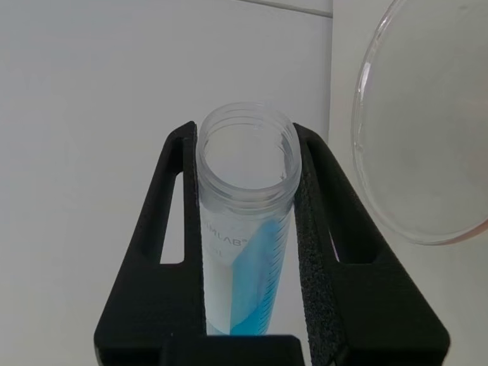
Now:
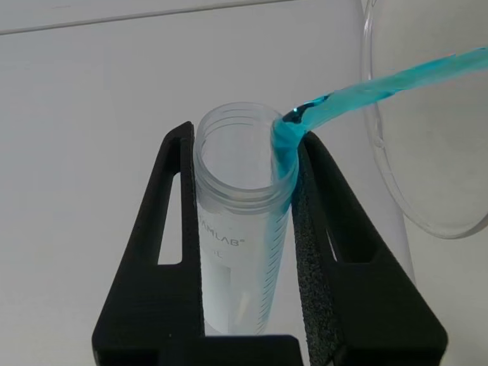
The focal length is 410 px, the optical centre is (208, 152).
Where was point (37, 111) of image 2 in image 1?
out of view
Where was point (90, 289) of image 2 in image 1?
[1, 251]
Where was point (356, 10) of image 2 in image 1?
[327, 33]
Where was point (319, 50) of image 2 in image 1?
[287, 62]
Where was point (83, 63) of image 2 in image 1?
[46, 9]
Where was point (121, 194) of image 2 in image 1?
[58, 157]
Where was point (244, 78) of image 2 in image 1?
[210, 69]
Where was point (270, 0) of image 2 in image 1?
[251, 1]
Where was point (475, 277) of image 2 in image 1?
hidden
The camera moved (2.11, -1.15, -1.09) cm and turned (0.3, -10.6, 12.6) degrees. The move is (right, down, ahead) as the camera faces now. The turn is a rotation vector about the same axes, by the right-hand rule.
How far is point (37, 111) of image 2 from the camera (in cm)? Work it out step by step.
Match in image 1: out of view, so can't triangulate
Depth by eye ≈ 38.6 cm
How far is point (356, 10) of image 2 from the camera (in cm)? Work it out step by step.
Match in image 1: (327, 33)
Lens distortion: small
Without the rotation = (327, 33) rotated by (-0.3, 10.6, -12.6) degrees = (382, -6)
Shift in x = 382 − 356 = 26 px
Pixels from centre = 382 − 208 = 174 px
Depth = (focal length × move right − pixels from centre × move ahead) / shift = (410 × 2.11 − 174 × (-1.09)) / 26 = (865.1 − (-189.66)) / 26 = 1054.76 / 26 = 40.6 cm
